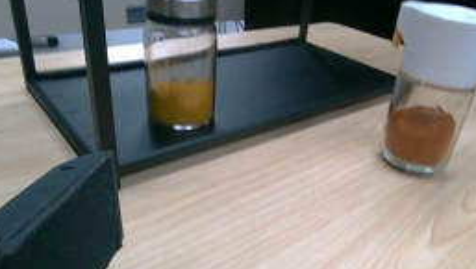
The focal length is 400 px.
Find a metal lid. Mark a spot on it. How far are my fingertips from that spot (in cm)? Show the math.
Where the fingertips would meet: pixel (297, 168), depth ≈ 11.4 cm
Metal lid: pixel (180, 4), depth ≈ 33.5 cm
Ahead = object depth − fingertip depth = 33.5 − 11.4 = 22.1 cm
Right of the fingertips ≈ -7.8 cm
Down from the fingertips ≈ -12.2 cm
Straight-line distance = √(ahead² + right² + down²) = √(22.1² + (-7.8)² + (-12.2)²) = 26.4 cm
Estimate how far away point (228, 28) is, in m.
2.02
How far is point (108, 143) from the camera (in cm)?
29.1
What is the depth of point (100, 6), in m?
0.24
